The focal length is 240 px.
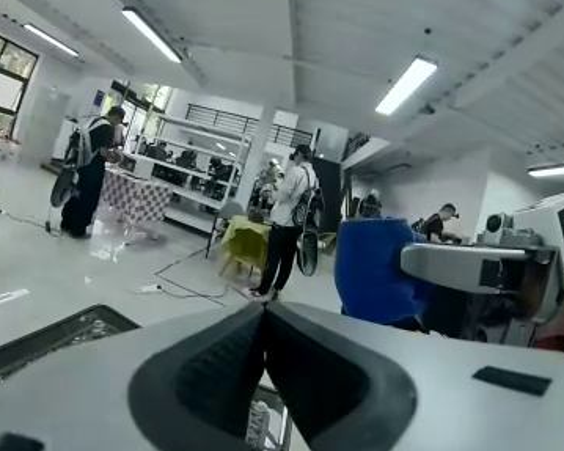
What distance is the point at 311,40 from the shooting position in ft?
7.252

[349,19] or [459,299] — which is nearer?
[459,299]

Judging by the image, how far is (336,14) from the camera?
171.6 cm

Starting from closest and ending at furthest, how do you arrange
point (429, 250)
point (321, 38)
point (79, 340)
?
point (429, 250) < point (79, 340) < point (321, 38)

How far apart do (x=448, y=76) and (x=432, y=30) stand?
0.765 meters

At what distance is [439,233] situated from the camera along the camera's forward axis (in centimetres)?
338.9

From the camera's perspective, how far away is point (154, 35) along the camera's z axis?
6.652 ft

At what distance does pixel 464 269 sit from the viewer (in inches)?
5.90

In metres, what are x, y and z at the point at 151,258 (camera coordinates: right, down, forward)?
(-1.440, 0.405, 2.448)

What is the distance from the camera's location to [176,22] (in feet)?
7.291

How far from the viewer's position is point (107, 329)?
551mm

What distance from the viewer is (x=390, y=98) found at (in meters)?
2.368

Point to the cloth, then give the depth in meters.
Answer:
(374, 271), 0.182 meters

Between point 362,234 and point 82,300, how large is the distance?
196.3cm

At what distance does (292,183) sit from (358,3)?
1812 millimetres

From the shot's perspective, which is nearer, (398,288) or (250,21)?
(398,288)

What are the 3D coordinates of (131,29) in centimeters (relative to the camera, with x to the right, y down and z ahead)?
(-224.4, -286.9, 237.7)

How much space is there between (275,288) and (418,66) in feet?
8.575
